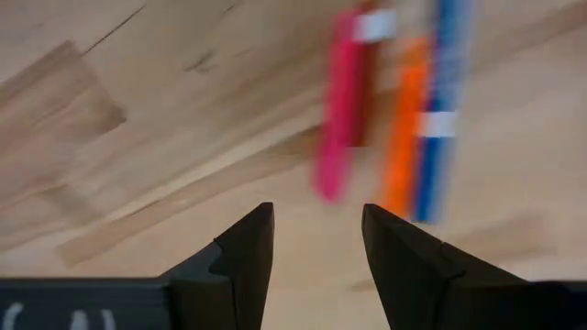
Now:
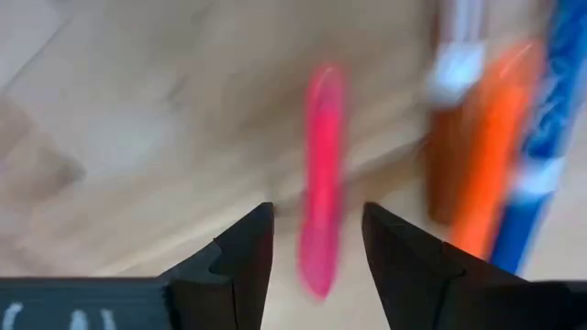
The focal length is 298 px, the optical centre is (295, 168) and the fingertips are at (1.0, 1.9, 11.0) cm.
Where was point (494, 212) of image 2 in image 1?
[414, 149]
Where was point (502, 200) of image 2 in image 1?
[418, 139]
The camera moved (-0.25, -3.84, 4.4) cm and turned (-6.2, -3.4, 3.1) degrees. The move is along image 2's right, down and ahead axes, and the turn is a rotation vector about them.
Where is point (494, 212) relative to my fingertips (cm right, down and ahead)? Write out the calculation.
Same point in image 1: (414, 149)
Lens distortion: small
Corrected for the turn = (414, 149) rotated by (6.2, 3.4, -3.1) degrees = (435, 108)
Parallax in y = 108 - 212 = -104 px
Pixels from centre = 108 - 168 = -60 px
Depth = (focal length × move down - pixels from centre × move ahead) / parallax = (298 × (-3.84) - (-60) × 4.4) / (-104) = (-1144.32 - (-264)) / (-104) = -880.32 / (-104) = 8.5 cm
Right of the camera = (x - centre x) × depth / focal length = (494 - 295) × 8.5 / 298 = 5.7 cm
Down from the camera = (y - centre y) × depth / focal length = (212 - 168) × 8.5 / 298 = 1.3 cm
From the fingertips = (right, down, depth) - fingertips = (5.7, 1.3, 8.5) - (1.0, 1.9, 11.0) = (4.7, -0.6, -2.5) cm
Between the fingers? maybe
